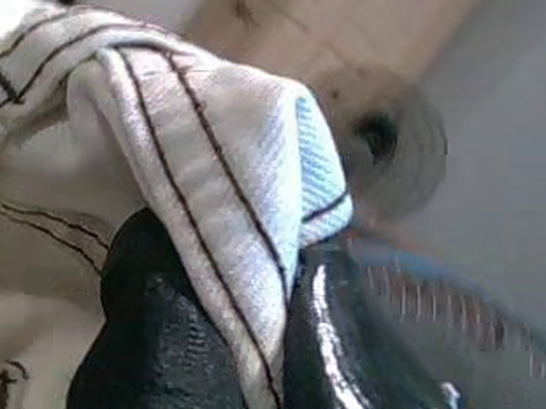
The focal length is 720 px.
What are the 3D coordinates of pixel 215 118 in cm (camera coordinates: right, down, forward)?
(-0.7, -1.0, 8.1)

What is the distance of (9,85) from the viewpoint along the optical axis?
0.101m

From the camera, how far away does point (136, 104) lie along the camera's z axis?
86mm

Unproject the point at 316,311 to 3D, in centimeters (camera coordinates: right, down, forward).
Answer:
(0.4, 1.0, 6.6)

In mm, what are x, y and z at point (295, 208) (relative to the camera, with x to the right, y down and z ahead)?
(2, 0, 77)

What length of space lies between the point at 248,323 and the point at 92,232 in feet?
0.145

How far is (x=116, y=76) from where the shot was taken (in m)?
0.089

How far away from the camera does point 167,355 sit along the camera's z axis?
63mm

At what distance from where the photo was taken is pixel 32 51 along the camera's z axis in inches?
3.92

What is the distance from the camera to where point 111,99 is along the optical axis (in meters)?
0.088

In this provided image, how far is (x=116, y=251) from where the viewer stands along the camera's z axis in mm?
77

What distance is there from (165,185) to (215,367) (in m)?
0.022

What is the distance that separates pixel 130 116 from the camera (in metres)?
0.085

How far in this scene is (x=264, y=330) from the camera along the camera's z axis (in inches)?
2.66
